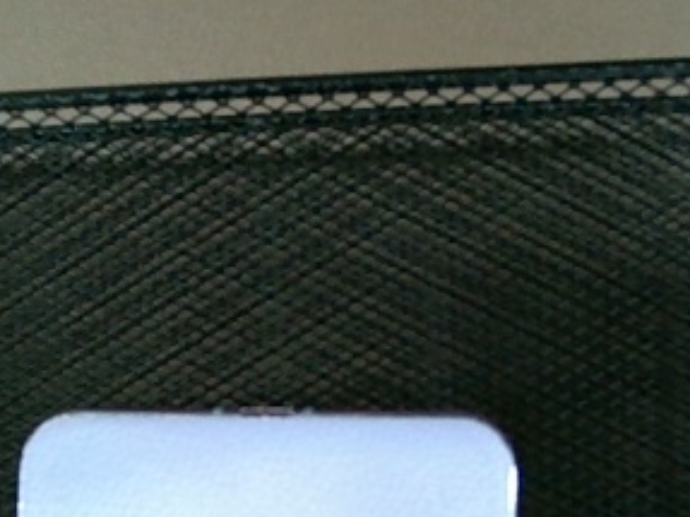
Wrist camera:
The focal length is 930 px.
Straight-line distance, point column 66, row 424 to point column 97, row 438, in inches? 0.2 inches
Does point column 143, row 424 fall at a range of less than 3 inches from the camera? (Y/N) N
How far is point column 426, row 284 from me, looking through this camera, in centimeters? 23.1 centimeters
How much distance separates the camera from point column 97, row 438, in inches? 5.6 inches
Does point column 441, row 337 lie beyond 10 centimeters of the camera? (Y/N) Y
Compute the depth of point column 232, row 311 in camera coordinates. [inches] 9.2 inches
